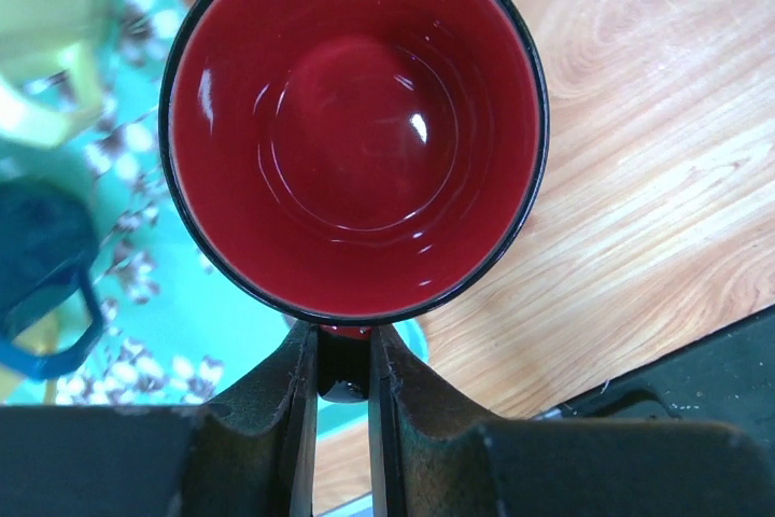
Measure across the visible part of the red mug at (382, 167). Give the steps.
True size ≈ 8.2 cm
Edge pixels: (164, 167), (544, 167)
Apparent size = 544 - 164 = 380 px
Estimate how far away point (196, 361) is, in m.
0.318
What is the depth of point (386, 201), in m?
0.130
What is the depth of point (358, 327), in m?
0.120
